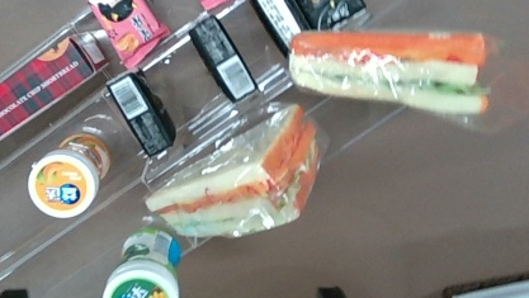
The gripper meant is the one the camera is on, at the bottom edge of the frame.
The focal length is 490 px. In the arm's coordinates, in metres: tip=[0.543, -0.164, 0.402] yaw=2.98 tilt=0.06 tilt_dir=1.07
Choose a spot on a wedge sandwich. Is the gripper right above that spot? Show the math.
Wedge sandwich: pixel (235, 174)
Where the gripper would land: (208, 107)
Offset right in the image: about 0.023 m
Offset up in the image: about -0.011 m
Image right, in the arm's axes = (cos(yaw), sin(yaw)) = (cos(2.98), sin(2.98)) = (-0.987, 0.161)
Image up, in the arm's axes = (-sin(yaw), cos(yaw)) = (-0.161, -0.987)
Move = offset right * image right + offset up * image up = 0.023 * (-0.987, 0.161) + (-0.011) * (-0.161, -0.987) = (-0.021, 0.015) m
Goal = tip + move = (0.543, -0.164) + (-0.021, 0.015) = (0.522, -0.149) m
Distance to move = sqrt((-0.021)^2 + 0.015^2) = 0.026 m
Lined up (within 0.02 m)? 0.026 >= 0.02, so no
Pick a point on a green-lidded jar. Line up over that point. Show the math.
Green-lidded jar: pixel (141, 292)
Where the gripper would land: (208, 107)
Offset right in the image: about -0.044 m
Offset up in the image: about -0.100 m
Image right, in the arm's axes = (cos(yaw), sin(yaw)) = (cos(2.98), sin(2.98)) = (-0.987, 0.161)
Image up, in the arm's axes = (-sin(yaw), cos(yaw)) = (-0.161, -0.987)
Move = offset right * image right + offset up * image up = -0.044 * (-0.987, 0.161) + (-0.100) * (-0.161, -0.987) = (0.060, 0.092) m
Goal = tip + move = (0.543, -0.164) + (0.060, 0.092) = (0.603, -0.072) m
Distance to move = sqrt(0.060^2 + 0.092^2) = 0.110 m
Lined up before the move (within 0.02 m)? 0.110 >= 0.02, so no
